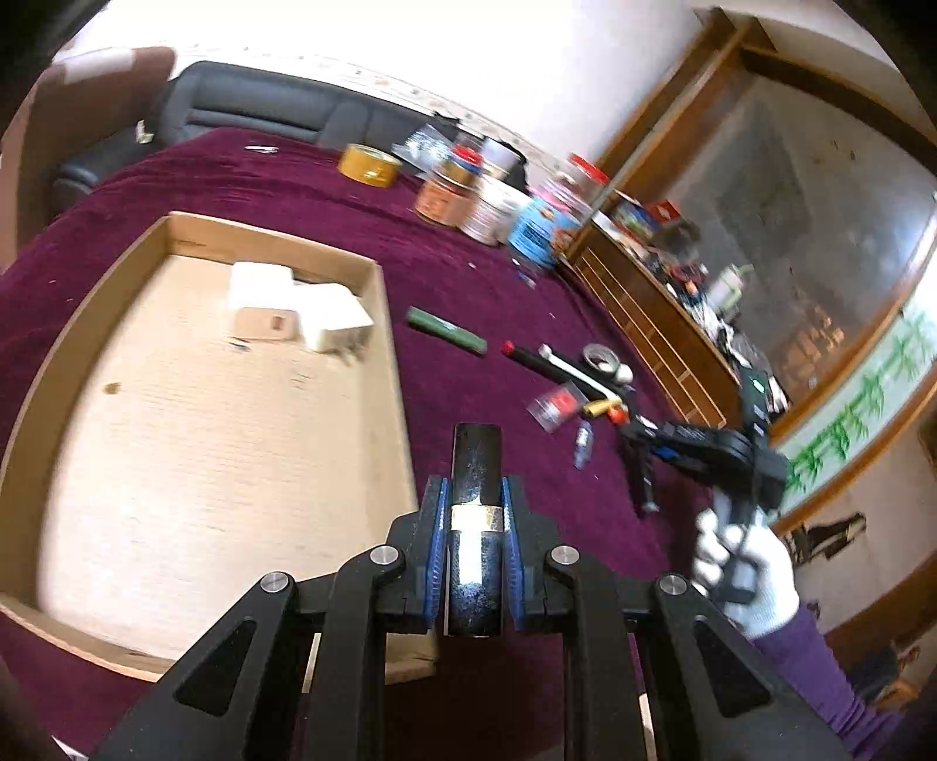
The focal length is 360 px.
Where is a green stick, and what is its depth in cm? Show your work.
Position in the image: (448, 331)
Edges: (406, 314), (486, 350)
Apparent span = sqrt((486 - 406)^2 + (350 - 314)^2) = 88 px
Actual span ≈ 8.1 cm
Distance from the camera = focal length * actual span / apparent span = 360 * 8.1 / 88 = 33.1 cm
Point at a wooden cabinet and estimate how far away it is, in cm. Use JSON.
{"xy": [656, 316], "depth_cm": 108.3}
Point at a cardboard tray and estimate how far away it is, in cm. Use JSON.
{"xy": [388, 339], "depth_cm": 22.6}
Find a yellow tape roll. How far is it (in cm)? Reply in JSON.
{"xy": [369, 165], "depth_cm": 50.2}
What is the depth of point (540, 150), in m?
1.57
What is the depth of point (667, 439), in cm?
27.9
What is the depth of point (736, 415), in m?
0.85
